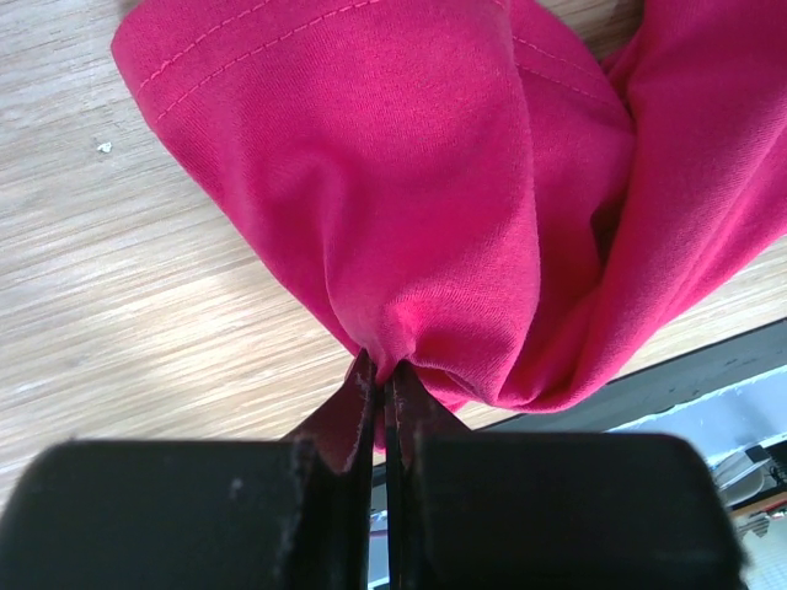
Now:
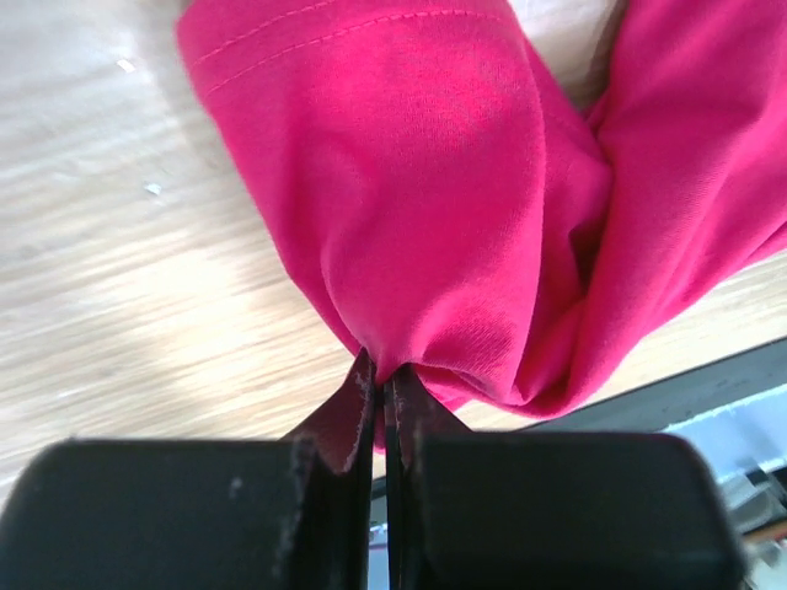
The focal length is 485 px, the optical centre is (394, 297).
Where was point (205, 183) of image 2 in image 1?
hidden
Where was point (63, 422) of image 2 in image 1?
[27, 417]
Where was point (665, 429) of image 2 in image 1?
[671, 410]
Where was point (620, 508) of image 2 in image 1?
on the gripper
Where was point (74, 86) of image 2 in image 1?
out of view
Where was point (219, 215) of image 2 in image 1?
[186, 180]
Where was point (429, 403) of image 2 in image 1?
on the gripper
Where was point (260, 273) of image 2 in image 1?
[237, 249]
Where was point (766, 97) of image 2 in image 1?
out of view
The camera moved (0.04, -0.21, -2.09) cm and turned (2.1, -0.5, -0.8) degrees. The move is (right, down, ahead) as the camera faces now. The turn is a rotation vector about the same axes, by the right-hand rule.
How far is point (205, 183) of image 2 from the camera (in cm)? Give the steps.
Match in image 1: hidden, so can't triangulate
Depth by eye ≈ 15.3 cm
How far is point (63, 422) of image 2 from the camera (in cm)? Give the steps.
Match in image 1: (27, 417)
Lens distortion: small
With the camera's turn undone = (27, 417) rotated by (-2.1, 0.5, 0.8) degrees = (28, 430)
Parallax in x = 28 - 63 = -35 px
Pixels from centre = 28 - 394 = -366 px
Depth = (focal length × move right - pixels from centre × move ahead) / parallax = (485 × 0.04 - (-366) × (-2.09)) / (-35) = (19.4 - 764.94) / (-35) = -745.54 / (-35) = 21.3 cm
